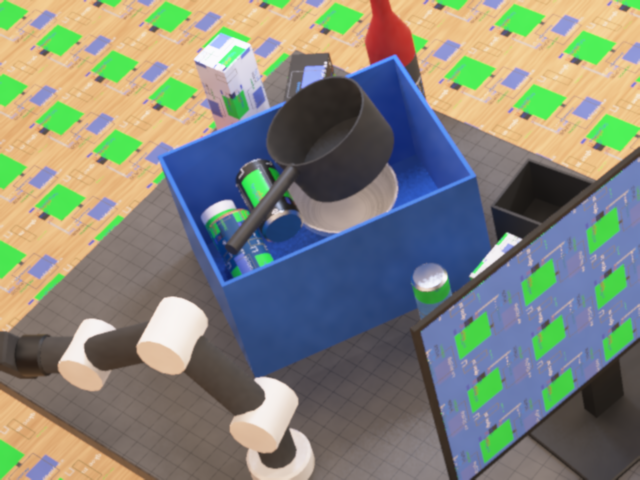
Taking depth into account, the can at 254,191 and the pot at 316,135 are 0.16 m apart.
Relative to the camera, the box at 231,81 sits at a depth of 3.17 m.
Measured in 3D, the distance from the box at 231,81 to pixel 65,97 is 1.62 m.
